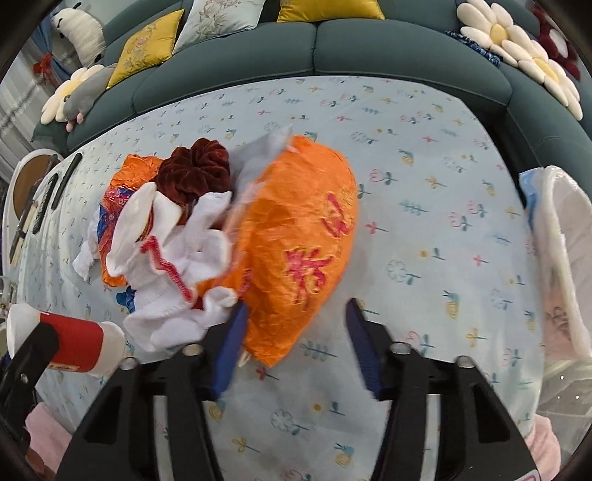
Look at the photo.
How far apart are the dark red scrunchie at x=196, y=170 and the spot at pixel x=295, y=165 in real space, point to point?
0.071 m

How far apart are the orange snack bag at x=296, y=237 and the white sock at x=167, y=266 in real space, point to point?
0.073 m

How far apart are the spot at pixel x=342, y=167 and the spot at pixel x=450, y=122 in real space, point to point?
0.209 m

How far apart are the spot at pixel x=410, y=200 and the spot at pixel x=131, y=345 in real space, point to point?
0.278 m

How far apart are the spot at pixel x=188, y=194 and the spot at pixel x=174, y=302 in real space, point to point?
0.067 m

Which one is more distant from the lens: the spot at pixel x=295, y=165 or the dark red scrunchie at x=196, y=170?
the dark red scrunchie at x=196, y=170

